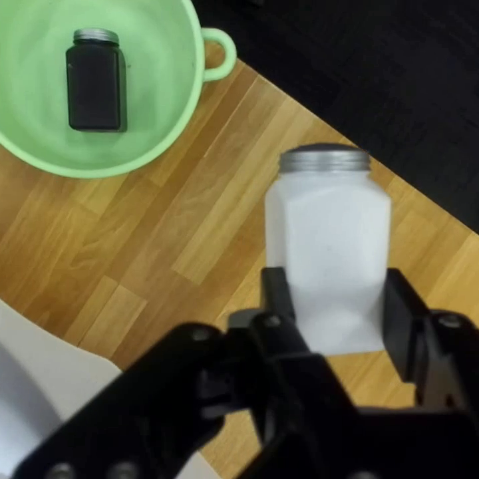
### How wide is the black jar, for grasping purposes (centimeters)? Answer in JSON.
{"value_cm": 4}

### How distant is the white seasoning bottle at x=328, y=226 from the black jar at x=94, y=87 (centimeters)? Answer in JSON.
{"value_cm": 24}

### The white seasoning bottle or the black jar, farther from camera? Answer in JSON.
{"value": "black jar"}

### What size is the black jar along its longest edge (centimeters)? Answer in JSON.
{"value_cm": 7}

